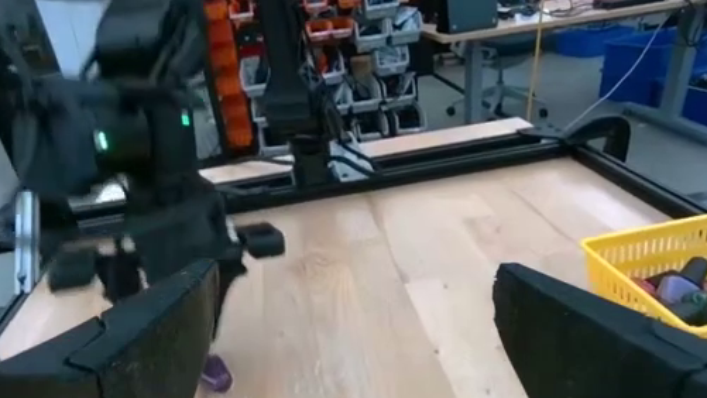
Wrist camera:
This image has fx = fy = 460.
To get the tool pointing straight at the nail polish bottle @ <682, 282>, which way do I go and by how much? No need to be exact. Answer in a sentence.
The planar move that aligns the end effector with the nail polish bottle @ <682, 282> is 28 cm to the right and 13 cm down.

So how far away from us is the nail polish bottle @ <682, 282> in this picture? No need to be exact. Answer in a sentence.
From the lens, the nail polish bottle @ <682, 282> is about 34 cm away.

